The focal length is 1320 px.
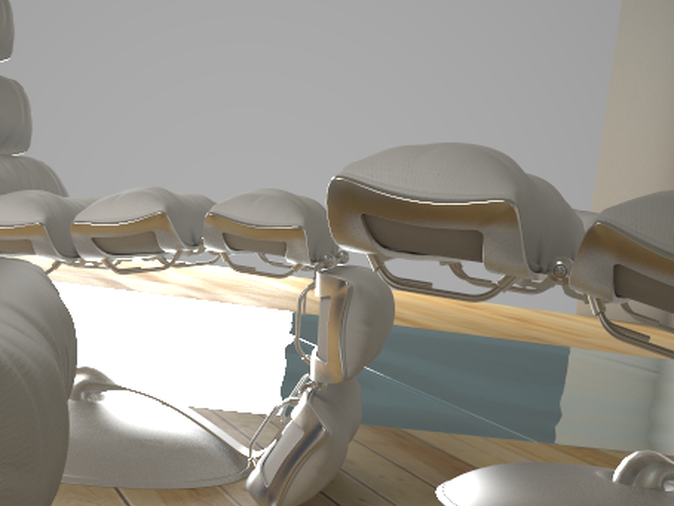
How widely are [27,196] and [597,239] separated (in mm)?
1000

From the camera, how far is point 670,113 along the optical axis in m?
8.52

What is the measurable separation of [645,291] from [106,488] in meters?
0.95

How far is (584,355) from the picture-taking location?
199 inches

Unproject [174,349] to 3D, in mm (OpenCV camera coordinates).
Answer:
(-394, 233, 3174)

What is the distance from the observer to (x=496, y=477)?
6.21 feet

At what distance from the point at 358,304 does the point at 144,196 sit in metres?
0.29

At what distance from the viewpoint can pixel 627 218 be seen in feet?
2.67

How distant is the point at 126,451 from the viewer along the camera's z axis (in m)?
1.69

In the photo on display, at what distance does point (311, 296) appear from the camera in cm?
613

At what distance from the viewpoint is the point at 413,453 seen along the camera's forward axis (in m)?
2.24

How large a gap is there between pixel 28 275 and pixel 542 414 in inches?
88.3

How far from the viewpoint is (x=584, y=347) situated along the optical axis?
548 cm

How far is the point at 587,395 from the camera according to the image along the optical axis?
11.9 ft

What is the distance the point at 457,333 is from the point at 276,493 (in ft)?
12.0

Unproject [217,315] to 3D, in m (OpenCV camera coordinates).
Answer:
(-0.39, 0.20, 4.31)

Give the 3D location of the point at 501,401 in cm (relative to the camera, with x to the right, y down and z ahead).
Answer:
(39, 35, 317)
